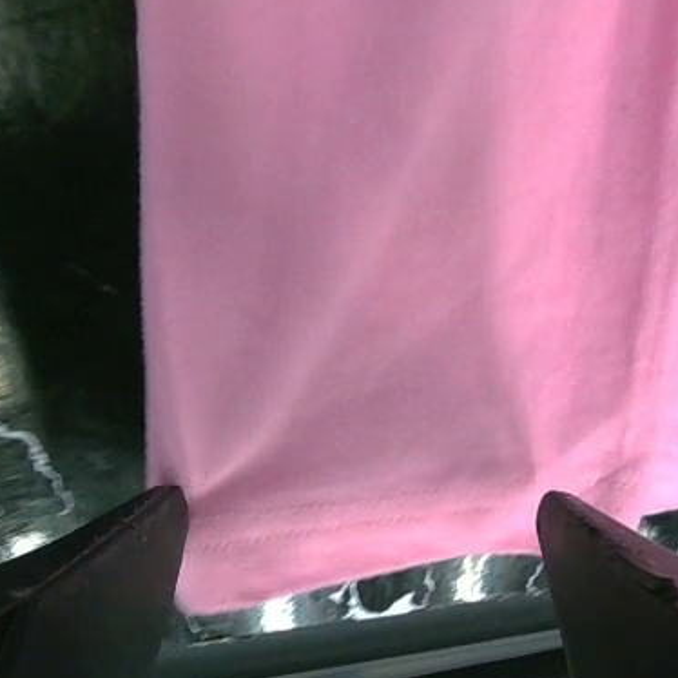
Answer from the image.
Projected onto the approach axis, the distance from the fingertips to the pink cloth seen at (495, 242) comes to 3.6 cm.
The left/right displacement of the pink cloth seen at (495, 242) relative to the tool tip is 2.7 cm to the right.
